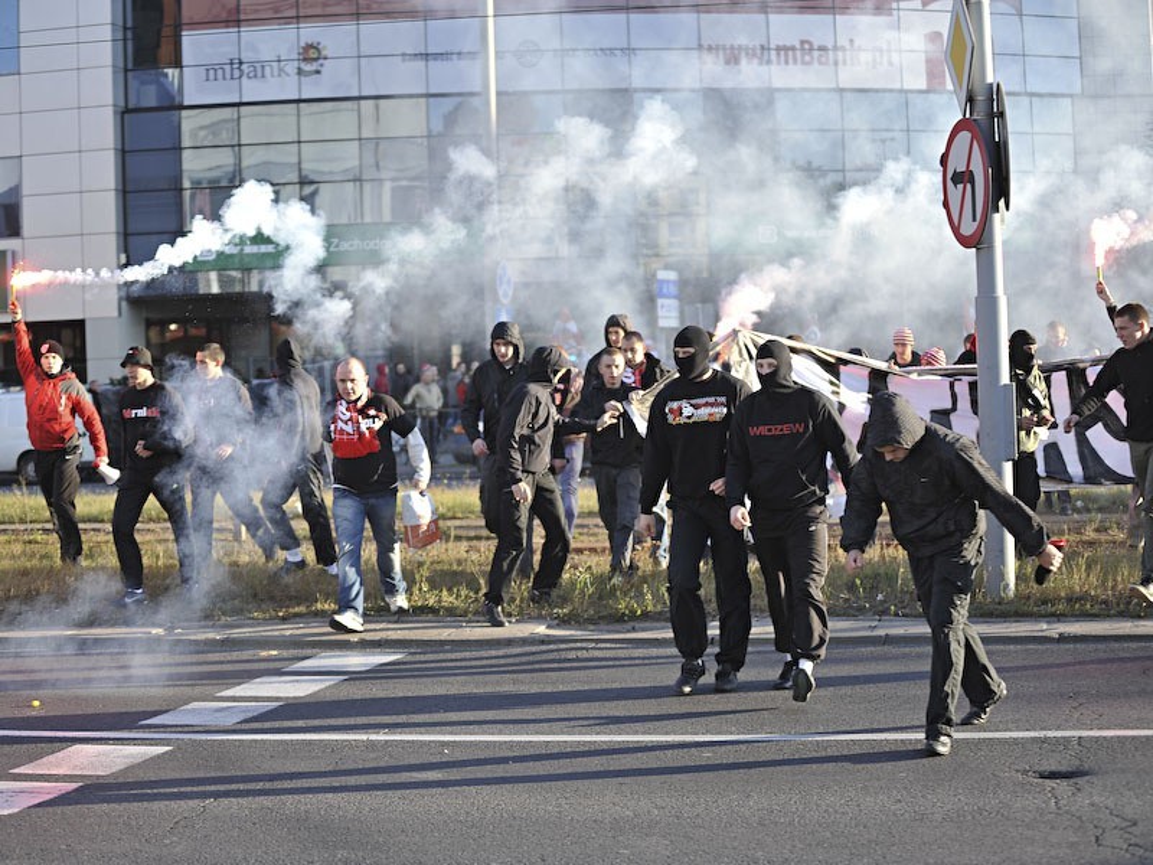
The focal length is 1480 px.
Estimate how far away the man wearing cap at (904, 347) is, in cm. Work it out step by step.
Edges: (904, 326), (904, 367)
Actual size ≈ 35.9 cm
Size in the image = 367 − 326 = 41 px
Distance = focal length × actual size ÷ size in the image = 1480 × 35.9 ÷ 41 = 1295.9 cm
